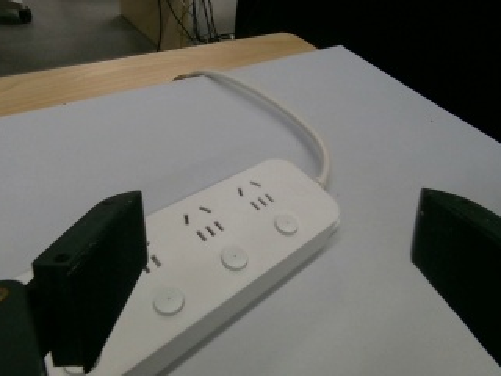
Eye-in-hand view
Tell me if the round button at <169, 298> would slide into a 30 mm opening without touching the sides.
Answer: Yep
